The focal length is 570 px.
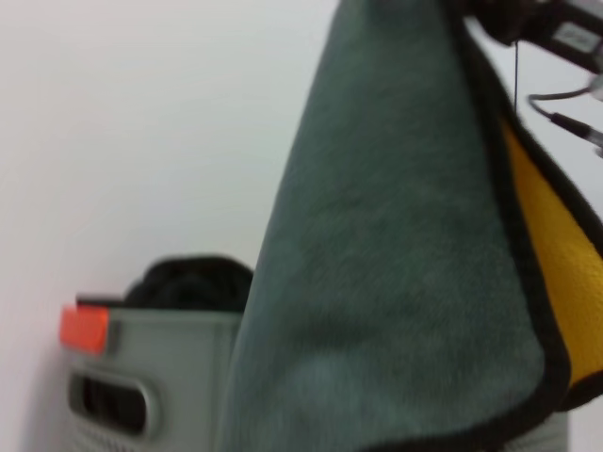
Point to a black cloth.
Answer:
(188, 282)

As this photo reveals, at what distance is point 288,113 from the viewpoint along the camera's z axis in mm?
537

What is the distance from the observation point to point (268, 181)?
1.678 feet

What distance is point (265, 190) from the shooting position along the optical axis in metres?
0.509

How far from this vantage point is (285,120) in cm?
53.3

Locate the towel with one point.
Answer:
(395,282)

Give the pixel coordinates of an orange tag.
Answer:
(84, 326)

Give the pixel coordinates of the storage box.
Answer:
[160, 377]
